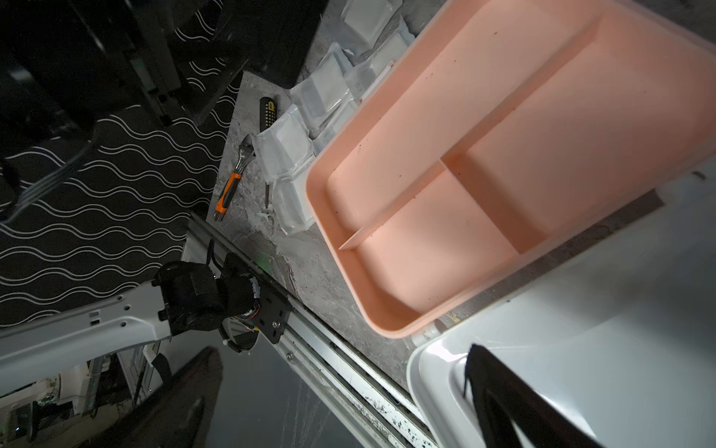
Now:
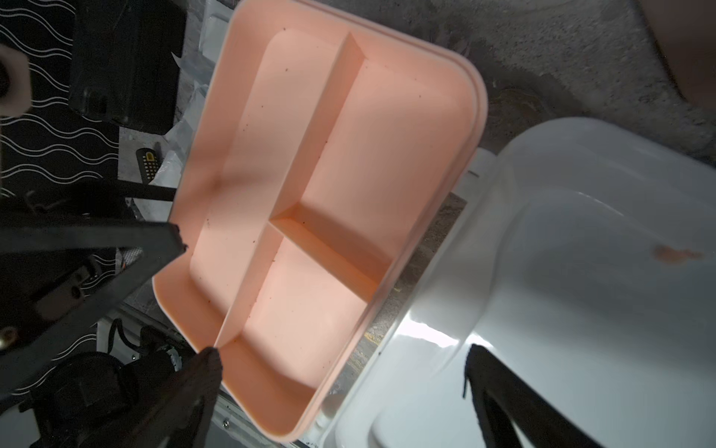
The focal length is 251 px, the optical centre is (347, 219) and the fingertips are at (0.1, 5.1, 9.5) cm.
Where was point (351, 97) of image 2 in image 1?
[558, 74]
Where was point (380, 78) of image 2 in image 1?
[600, 63]
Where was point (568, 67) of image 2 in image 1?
out of view
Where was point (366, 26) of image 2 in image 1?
[631, 8]
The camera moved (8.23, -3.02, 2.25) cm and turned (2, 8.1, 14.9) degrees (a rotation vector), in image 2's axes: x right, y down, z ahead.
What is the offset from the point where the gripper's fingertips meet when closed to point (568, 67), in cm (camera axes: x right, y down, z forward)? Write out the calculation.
Same point in image 1: out of view, so can't triangulate
Depth ≈ 19.0 cm
Right of the camera ≈ 16.9 cm
Down from the camera ≈ -10.8 cm
From the fingertips = (right, down, depth) − fingertips = (16.9, -10.8, 19.0) − (0.1, 5.1, 9.5) = (16.8, -15.9, 9.5) cm
Between the fingers? no
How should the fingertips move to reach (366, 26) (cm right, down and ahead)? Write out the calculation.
Same point in image 1: (631, 8)
Lens distortion: small
With the camera's turn undone = (631, 8) rotated by (-2, -8.1, -14.9) degrees = (504, -6)
Parallax in x = 504 − 366 = 138 px
Pixels from centre = 504 − 347 = 157 px
Depth = (focal length × move right − pixels from centre × move ahead) ÷ parallax = (251 × 8.23 − 157 × 2.25) ÷ 138 = (2065.73 − 353.25) ÷ 138 = 1712.48 ÷ 138 = 12.4 cm
Right of the camera ≈ 1.0 cm
Down from the camera ≈ -8.9 cm
From the fingertips = (right, down, depth) − fingertips = (1.0, -8.9, 12.4) − (0.1, 5.1, 9.5) = (0.9, -14.0, 2.9) cm
Between the fingers? no
